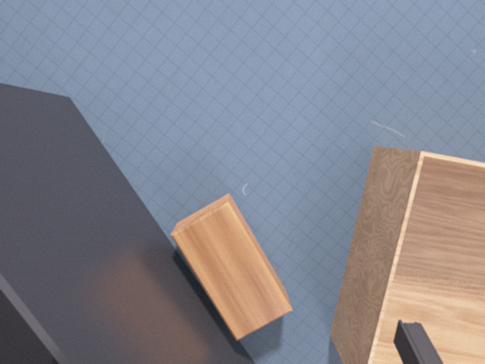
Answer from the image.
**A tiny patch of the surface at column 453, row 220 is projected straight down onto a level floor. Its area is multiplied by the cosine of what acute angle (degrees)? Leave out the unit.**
0

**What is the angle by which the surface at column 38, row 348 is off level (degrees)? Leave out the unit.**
0

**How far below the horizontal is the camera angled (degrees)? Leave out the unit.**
82

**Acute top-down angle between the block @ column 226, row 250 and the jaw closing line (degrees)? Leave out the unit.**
60

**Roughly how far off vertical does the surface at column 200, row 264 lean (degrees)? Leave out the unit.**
90

